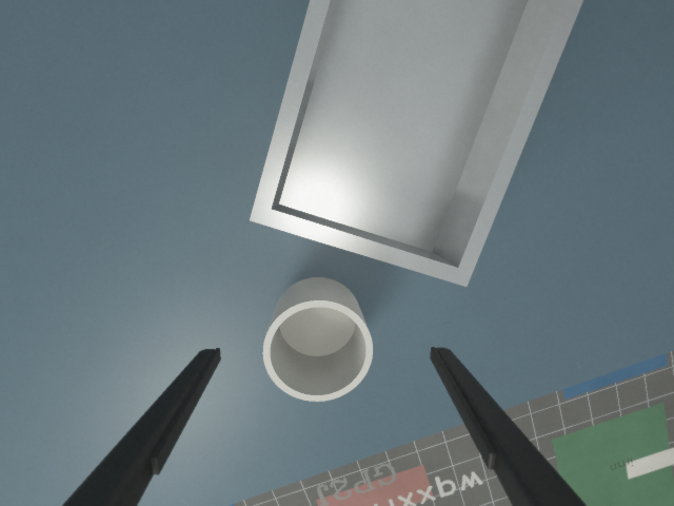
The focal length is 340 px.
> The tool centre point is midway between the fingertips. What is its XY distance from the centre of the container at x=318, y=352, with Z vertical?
0.9 in
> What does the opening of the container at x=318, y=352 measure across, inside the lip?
1.7 in
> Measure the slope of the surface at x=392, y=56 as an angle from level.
0°
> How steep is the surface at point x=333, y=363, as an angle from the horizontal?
89°
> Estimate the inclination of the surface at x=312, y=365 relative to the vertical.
1°
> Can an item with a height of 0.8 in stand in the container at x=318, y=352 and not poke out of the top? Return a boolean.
True
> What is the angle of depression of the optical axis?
78°
